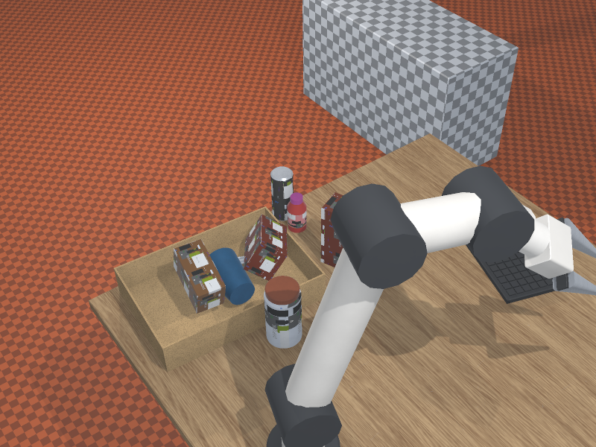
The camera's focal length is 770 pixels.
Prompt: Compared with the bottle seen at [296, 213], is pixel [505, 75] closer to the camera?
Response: No

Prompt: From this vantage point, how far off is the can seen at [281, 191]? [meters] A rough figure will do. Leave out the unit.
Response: 1.8

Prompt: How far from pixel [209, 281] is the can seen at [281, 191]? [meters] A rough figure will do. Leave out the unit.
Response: 0.3

